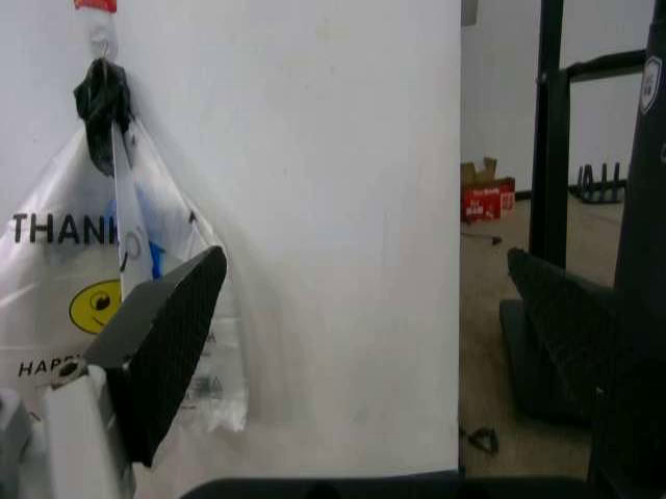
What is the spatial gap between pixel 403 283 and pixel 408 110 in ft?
0.660

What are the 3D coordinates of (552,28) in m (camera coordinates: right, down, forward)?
(0.551, -0.418, 0.817)

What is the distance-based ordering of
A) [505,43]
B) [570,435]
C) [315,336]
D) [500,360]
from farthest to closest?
[505,43]
[500,360]
[570,435]
[315,336]

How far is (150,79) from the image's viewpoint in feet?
1.582

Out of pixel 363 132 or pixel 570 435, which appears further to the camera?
pixel 570 435

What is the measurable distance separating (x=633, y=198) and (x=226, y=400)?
582 mm

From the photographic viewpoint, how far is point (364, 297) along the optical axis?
55.0 centimetres

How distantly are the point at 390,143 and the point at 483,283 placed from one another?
111.7 centimetres

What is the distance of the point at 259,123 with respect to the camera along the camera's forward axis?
0.497 metres

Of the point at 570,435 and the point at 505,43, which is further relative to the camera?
the point at 505,43

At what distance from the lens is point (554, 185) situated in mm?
762

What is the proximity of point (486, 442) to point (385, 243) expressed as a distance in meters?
0.457

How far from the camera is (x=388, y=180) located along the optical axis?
516 mm

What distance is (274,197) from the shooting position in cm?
51.7

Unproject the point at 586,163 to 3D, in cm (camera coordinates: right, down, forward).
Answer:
(184.5, -48.7, 237.5)

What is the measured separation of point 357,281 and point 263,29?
0.312 metres

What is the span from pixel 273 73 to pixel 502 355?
89.8 centimetres

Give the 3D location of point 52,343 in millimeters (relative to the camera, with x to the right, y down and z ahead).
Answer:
(-369, 89, 446)

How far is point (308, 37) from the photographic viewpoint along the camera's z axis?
0.477 m

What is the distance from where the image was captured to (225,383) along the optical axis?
20.81 inches

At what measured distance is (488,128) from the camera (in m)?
2.423

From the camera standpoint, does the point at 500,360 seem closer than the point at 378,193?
No

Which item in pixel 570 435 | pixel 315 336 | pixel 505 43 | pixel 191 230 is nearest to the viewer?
pixel 191 230
